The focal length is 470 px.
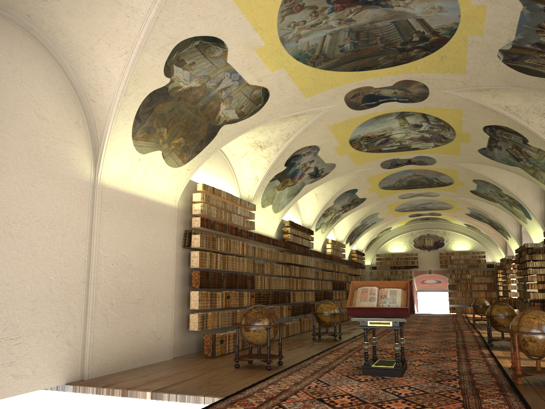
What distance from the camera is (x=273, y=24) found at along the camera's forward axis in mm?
9924

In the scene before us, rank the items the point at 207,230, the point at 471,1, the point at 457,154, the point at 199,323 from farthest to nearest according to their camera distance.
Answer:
the point at 457,154, the point at 207,230, the point at 199,323, the point at 471,1

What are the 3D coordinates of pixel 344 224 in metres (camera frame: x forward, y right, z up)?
(31.29, 4.78, -0.70)

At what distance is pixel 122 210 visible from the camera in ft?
35.5

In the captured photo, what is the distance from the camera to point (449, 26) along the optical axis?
1001cm

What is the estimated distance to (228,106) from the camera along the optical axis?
1225 cm

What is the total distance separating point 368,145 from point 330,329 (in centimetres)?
882

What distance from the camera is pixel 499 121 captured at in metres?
14.3

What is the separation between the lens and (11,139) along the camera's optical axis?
325 inches

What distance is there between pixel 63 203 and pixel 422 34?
8481mm

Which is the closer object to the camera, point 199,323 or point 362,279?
point 199,323

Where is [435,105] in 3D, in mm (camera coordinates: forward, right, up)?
(14466, 5001, 3332)

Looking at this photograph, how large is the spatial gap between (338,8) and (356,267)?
2711 centimetres

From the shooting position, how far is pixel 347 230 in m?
31.5

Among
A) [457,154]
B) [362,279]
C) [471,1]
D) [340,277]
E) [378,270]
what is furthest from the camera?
[378,270]

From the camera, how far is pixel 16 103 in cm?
840

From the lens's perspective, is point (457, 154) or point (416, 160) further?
point (416, 160)

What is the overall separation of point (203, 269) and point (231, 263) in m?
0.91

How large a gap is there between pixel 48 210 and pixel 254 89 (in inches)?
230

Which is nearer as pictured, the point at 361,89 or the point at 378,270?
the point at 361,89

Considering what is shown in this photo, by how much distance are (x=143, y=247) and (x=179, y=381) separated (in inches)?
140

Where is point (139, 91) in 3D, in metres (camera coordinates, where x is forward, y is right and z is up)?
(9.91, -2.80, 2.56)

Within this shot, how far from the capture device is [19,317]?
8.20 meters
